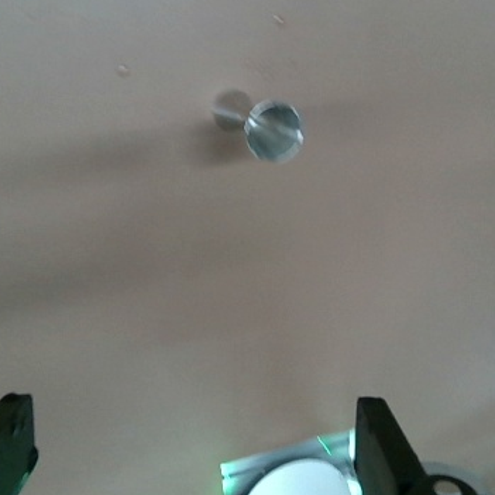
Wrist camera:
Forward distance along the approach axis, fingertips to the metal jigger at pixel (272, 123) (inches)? approx. 11.5 in
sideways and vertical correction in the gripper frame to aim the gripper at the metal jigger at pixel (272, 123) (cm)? right 4.3 cm, up 9.9 cm
